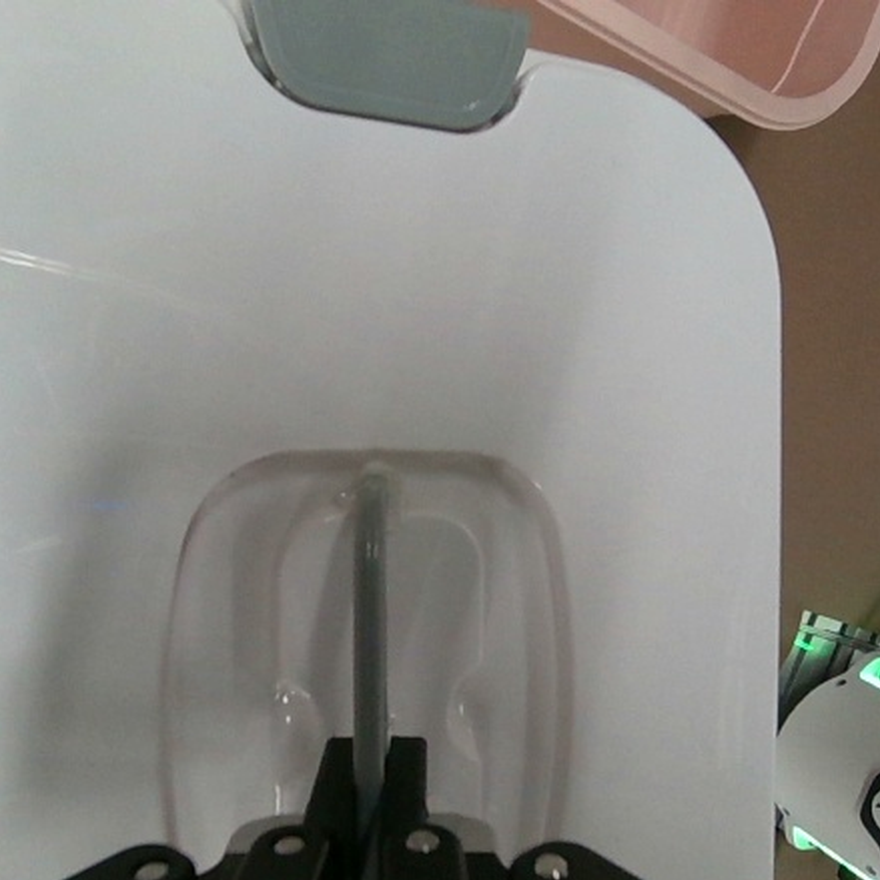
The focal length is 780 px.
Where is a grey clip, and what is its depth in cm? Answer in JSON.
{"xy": [407, 61], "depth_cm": 17.7}
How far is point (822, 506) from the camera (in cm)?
63.0
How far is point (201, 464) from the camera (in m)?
0.188
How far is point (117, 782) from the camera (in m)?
0.180
